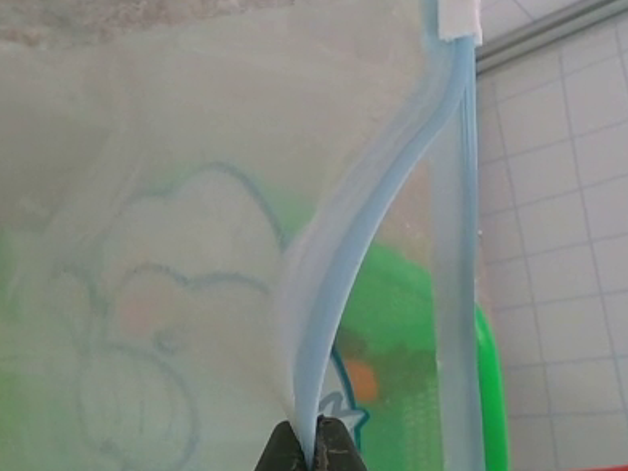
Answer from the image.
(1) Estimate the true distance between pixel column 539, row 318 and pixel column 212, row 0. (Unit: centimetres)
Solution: 57.8
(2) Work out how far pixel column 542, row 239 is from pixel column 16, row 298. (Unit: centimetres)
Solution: 70.1
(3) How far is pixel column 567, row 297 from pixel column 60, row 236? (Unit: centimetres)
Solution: 66.7
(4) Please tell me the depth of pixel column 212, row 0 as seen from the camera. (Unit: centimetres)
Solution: 52.7
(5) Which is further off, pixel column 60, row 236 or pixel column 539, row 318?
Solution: pixel column 539, row 318
